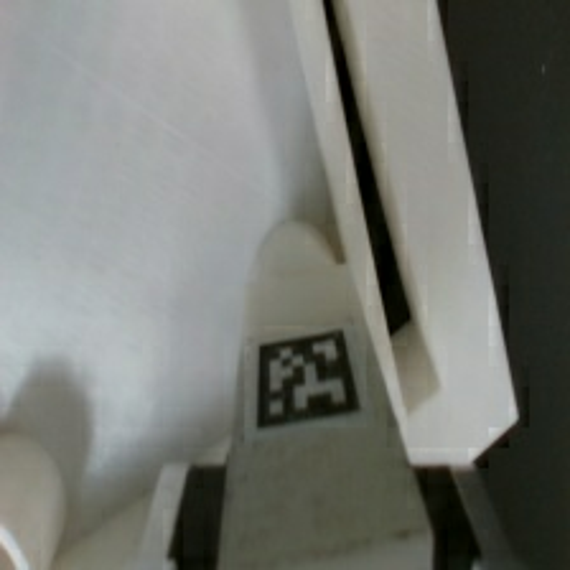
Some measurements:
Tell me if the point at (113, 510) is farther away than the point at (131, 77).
Yes

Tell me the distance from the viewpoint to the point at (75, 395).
13.3 cm

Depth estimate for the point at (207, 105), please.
12.3 cm

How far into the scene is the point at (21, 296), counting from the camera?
13.3 cm

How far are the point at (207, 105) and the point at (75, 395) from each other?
6.9 cm

